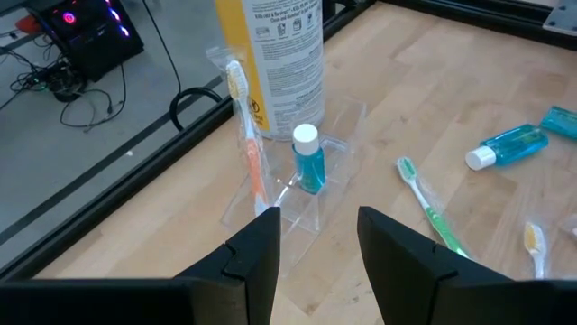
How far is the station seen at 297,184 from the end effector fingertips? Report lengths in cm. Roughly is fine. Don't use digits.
Twenty-four centimetres
